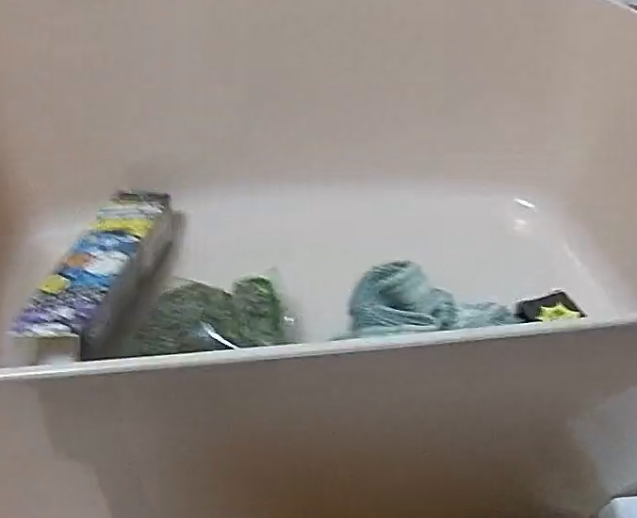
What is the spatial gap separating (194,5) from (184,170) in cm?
7.6

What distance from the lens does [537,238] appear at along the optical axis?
0.327 metres

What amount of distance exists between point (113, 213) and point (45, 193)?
45mm

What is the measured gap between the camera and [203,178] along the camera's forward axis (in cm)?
31.2

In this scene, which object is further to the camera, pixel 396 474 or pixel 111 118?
pixel 111 118

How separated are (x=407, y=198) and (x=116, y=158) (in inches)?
5.33

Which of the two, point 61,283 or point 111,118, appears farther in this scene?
point 111,118

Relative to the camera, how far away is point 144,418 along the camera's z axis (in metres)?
0.106

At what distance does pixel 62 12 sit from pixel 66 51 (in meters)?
0.017

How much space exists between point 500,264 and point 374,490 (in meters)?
0.192

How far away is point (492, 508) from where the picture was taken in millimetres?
160

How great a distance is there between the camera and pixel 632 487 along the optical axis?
17.8 centimetres

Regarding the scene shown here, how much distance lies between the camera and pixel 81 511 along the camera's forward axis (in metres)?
0.126

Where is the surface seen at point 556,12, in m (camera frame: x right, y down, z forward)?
(0.102, -0.113, 0.288)

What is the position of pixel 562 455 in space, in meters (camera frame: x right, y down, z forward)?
(0.055, 0.043, 0.147)

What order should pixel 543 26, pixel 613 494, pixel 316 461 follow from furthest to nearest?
pixel 543 26, pixel 613 494, pixel 316 461

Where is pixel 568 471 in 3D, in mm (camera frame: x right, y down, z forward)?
(60, 49, 155)

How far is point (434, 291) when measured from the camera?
0.786ft

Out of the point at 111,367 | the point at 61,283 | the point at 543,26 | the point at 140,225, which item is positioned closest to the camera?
the point at 111,367

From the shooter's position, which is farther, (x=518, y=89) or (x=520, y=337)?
(x=518, y=89)

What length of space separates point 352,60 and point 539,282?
127mm

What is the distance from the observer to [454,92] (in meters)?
0.310

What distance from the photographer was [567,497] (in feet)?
0.549
